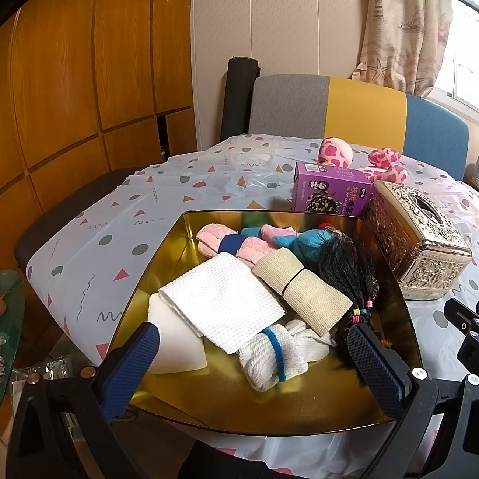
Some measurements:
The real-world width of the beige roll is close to 42 mm.
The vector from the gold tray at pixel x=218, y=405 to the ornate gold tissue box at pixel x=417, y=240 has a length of 269 mm.
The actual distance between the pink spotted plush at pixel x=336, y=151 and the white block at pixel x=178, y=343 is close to 412 mm.
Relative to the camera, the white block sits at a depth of 198 mm.
